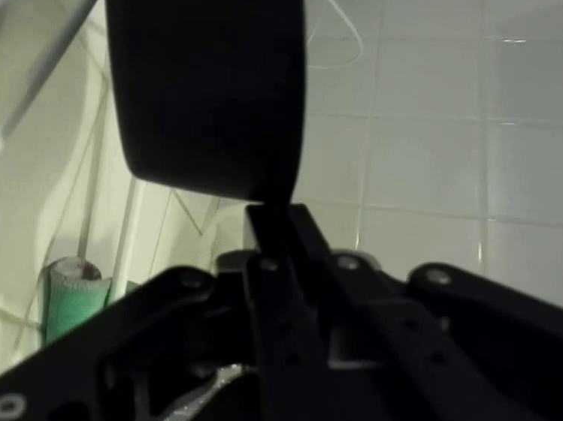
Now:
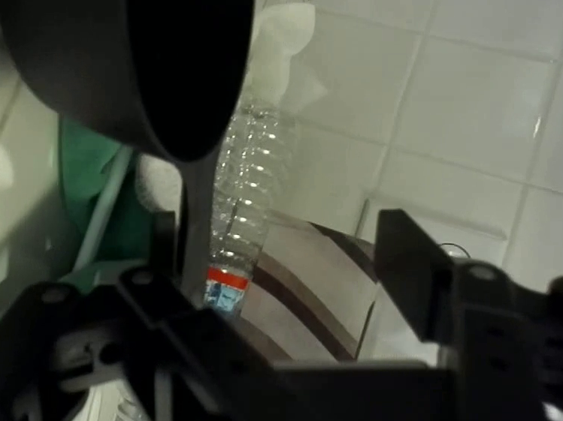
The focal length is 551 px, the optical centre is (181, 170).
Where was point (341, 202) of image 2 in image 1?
hidden
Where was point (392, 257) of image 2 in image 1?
on the gripper
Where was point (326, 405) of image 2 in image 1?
on the gripper
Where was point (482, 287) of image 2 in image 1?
on the gripper
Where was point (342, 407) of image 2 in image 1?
on the gripper
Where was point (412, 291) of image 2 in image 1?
on the gripper
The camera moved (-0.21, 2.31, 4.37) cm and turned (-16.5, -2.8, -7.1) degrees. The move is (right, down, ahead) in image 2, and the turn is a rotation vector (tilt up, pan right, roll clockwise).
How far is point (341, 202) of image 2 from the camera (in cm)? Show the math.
Match in image 1: hidden, so can't triangulate
Depth by eye ≈ 48.2 cm
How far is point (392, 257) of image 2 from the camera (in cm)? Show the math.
Match in image 1: it moves with the camera, so can't triangulate
Depth by eye ≈ 15.3 cm
